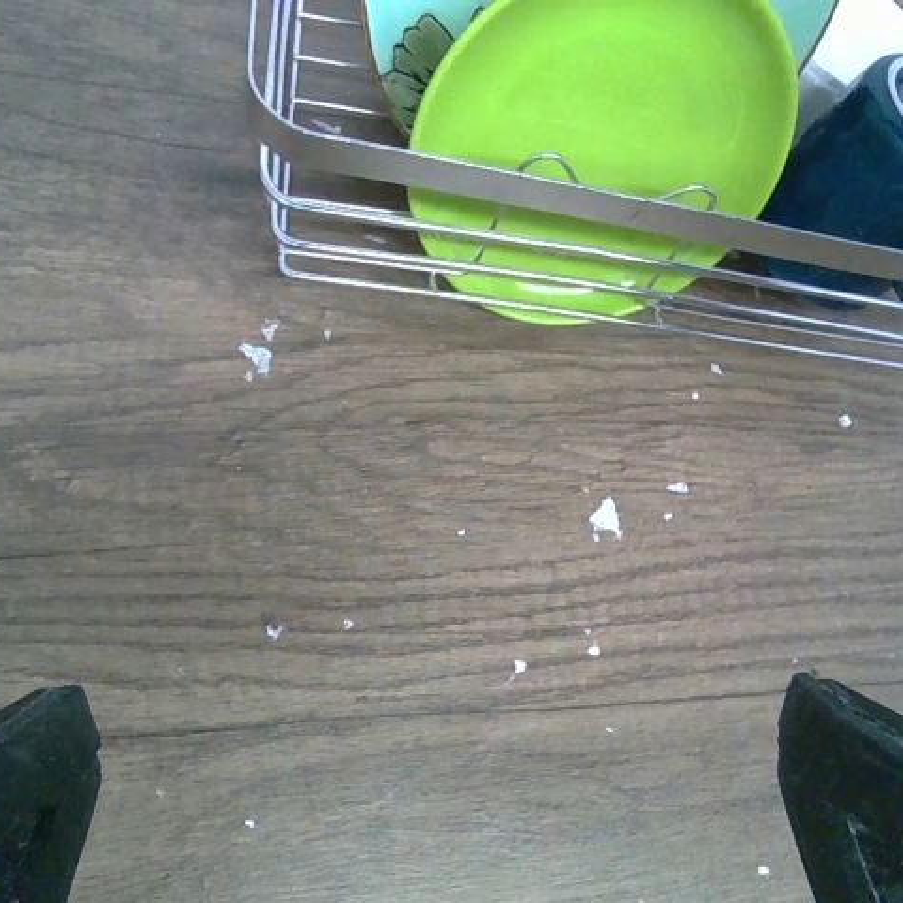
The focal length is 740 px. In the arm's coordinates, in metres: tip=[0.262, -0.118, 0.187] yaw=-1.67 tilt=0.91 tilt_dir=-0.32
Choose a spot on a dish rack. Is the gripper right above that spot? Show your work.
Dish rack: at (335, 164)
Where the gripper would land: (298, 780)
Offset right in the image ≈ -0.012 m, after correcting for the viewing angle (in raw pixels, the point is right of the landing spot)
Offset up in the image ≈ 0.167 m
Image right, in the arm's axes = (cos(yaw), sin(yaw)) = (cos(-1.67), sin(-1.67)) = (-0.099, -0.995)
Image up, in the arm's axes = (-sin(yaw), cos(yaw)) = (0.995, -0.099)
Move = offset right × image right + offset up × image up = -0.012 × (-0.099, -0.995) + 0.167 × (0.995, -0.099) = (0.167, -0.005) m
New position = tip + move = (0.262, -0.118) + (0.167, -0.005) = (0.429, -0.123) m
Length of the move = √(0.167² + (-0.005)²) = 0.167 m
Lined up (within 0.02 m)? 0.167 ≥ 0.02, so no
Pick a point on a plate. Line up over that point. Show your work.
Plate: at (661, 98)
Where the gripper would land: (298, 780)
Offset right in the image ≈ 0.109 m
Offset up in the image ≈ 0.232 m
Image right, in the arm's axes = (cos(yaw), sin(yaw)) = (cos(-1.67), sin(-1.67)) = (-0.099, -0.995)
Image up, in the arm's axes = (-sin(yaw), cos(yaw)) = (0.995, -0.099)
Move = offset right × image right + offset up × image up = 0.109 × (-0.099, -0.995) + 0.232 × (0.995, -0.099) = (0.220, -0.131) m
New position = tip + move = (0.262, -0.118) + (0.220, -0.131) = (0.482, -0.249) m
Length of the move = √(0.220² + (-0.131)²) = 0.256 m
Lined up already (within 0.02 m)? 0.256 ≥ 0.02, so no
